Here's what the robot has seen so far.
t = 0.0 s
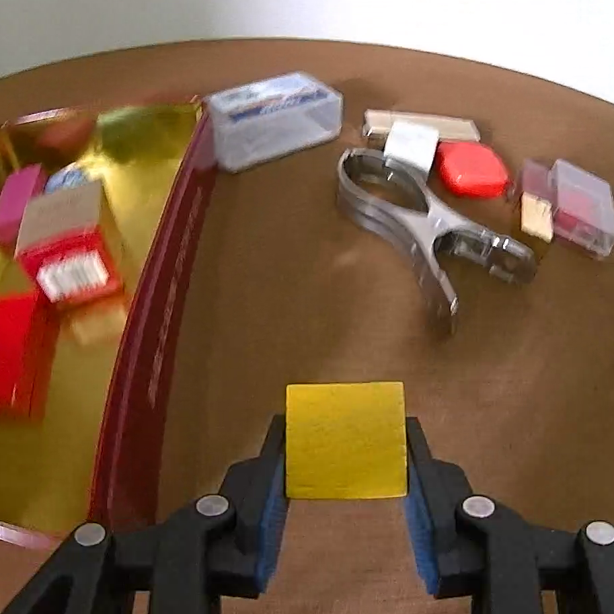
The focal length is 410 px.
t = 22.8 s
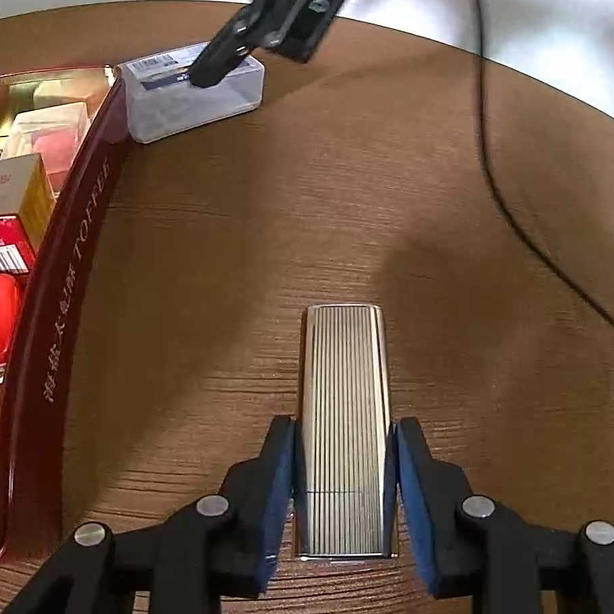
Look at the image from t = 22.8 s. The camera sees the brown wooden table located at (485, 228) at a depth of 24.8 cm.
